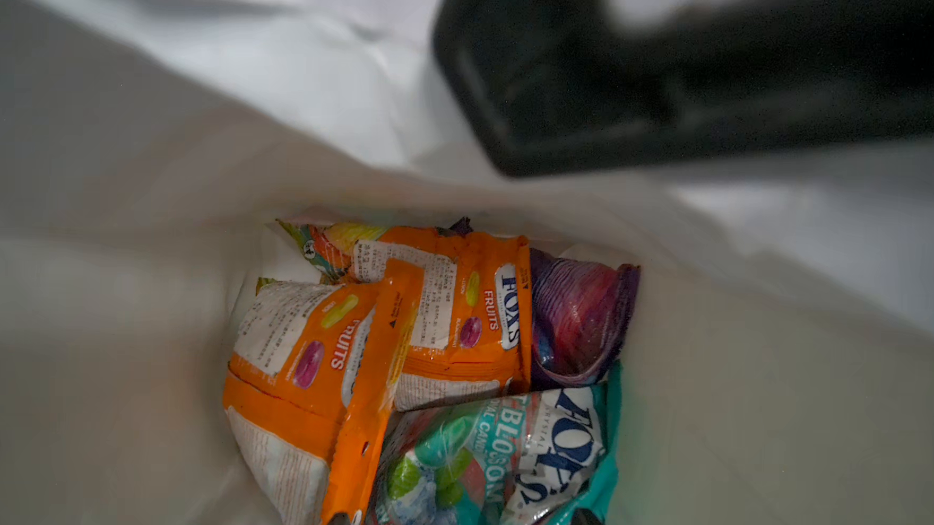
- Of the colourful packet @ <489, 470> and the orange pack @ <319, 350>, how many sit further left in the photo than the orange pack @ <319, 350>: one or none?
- None
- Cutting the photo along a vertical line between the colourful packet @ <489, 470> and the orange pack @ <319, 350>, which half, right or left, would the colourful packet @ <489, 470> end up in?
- Right
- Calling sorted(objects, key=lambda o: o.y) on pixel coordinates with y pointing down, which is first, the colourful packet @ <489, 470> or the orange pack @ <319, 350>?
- The orange pack
